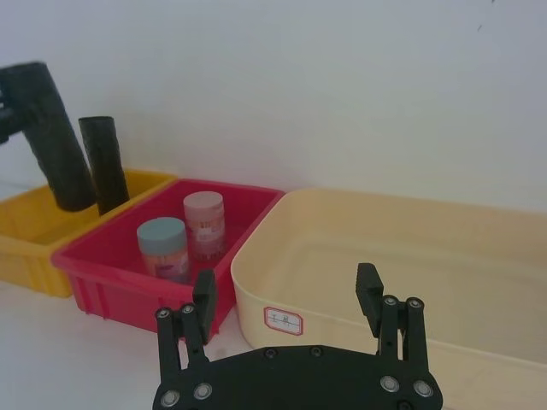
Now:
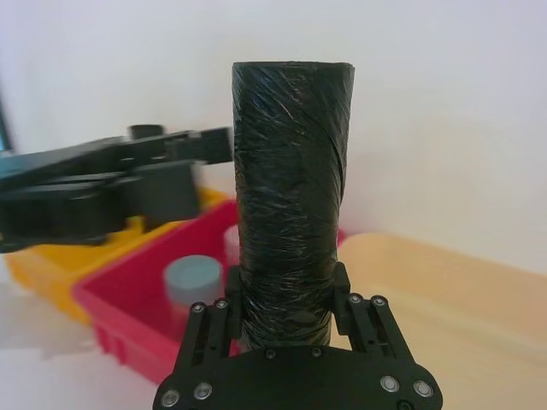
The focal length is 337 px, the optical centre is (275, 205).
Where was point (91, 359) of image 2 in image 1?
[76, 320]
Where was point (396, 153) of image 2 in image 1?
[317, 118]
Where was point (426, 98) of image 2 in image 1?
[334, 71]
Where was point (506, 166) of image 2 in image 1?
[398, 119]
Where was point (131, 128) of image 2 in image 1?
[80, 120]
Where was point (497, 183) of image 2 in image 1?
[393, 132]
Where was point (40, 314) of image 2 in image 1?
[15, 296]
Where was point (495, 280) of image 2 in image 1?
[403, 209]
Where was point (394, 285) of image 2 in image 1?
[330, 229]
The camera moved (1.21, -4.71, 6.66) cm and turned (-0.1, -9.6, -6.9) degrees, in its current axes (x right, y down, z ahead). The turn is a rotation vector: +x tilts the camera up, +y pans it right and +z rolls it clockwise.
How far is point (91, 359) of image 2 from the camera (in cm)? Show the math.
Match in image 1: (76, 320)
Lens distortion: small
Corrected for the turn = (76, 320) rotated by (0.1, 9.6, 6.9) degrees = (135, 291)
Shift in y = 291 − 359 = -68 px
Pixels from centre = 291 − 205 = 86 px
Depth = (focal length × move down − pixels from centre × move ahead) / shift = (337 × (-4.71) − 86 × 6.66) / (-68) = (-1587.27 − 572.76) / (-68) = -2160.03 / (-68) = 31.8 cm
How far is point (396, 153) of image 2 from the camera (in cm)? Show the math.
Match in image 1: (317, 118)
Lens distortion: small
Corrected for the turn = (317, 118) rotated by (0.1, 9.6, 6.9) degrees = (387, 123)
Shift in y = 123 − 153 = -30 px
Pixels from centre = 123 − 205 = -82 px
Depth = (focal length × move down − pixels from centre × move ahead) / shift = (337 × (-4.71) − (-82) × 6.66) / (-30) = (-1587.27 − (-546.12)) / (-30) = -1041.15 / (-30) = 34.7 cm
